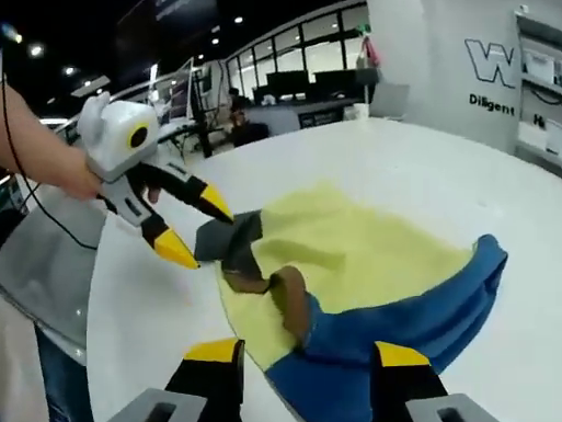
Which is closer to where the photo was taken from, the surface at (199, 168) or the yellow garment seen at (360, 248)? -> Closer: the yellow garment seen at (360, 248)
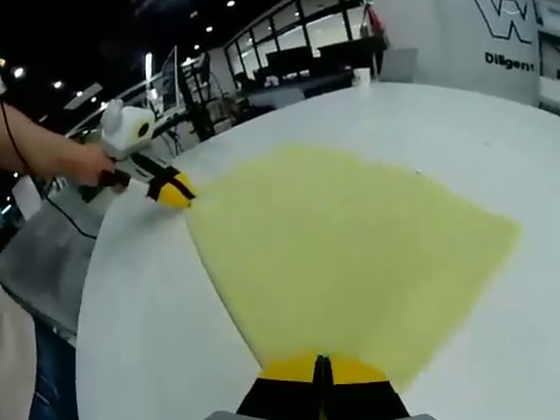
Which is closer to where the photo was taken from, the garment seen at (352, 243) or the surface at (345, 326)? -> Closer: the surface at (345, 326)
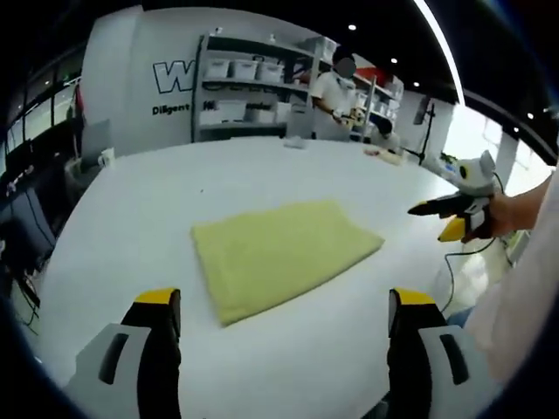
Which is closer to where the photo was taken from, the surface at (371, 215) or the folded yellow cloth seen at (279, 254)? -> Closer: the folded yellow cloth seen at (279, 254)
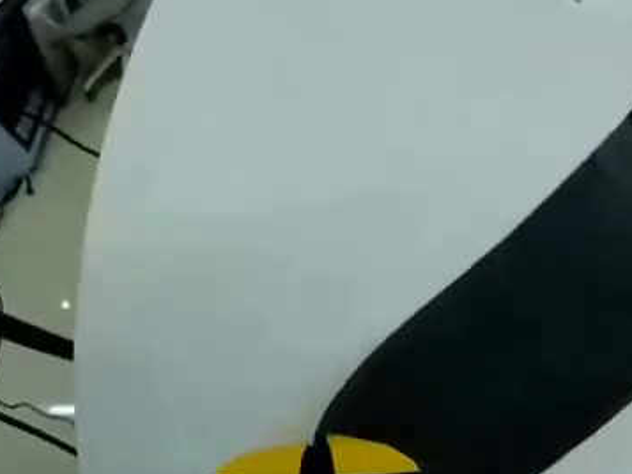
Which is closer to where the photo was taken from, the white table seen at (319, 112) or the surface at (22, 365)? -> Closer: the white table seen at (319, 112)
